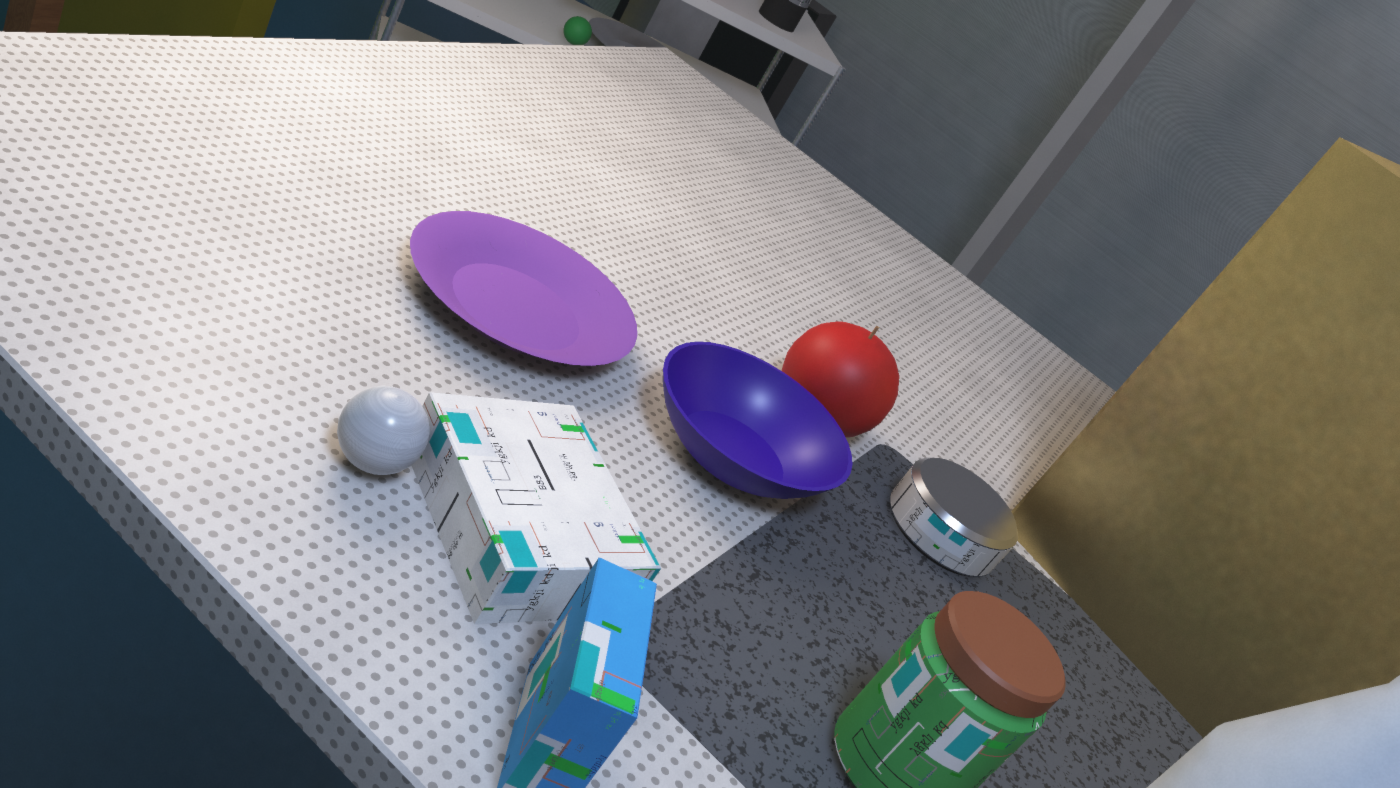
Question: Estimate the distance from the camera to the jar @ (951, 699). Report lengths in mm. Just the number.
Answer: 517

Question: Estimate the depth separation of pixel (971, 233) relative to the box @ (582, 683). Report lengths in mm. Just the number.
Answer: 3143

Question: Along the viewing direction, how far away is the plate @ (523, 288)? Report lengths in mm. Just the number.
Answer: 765

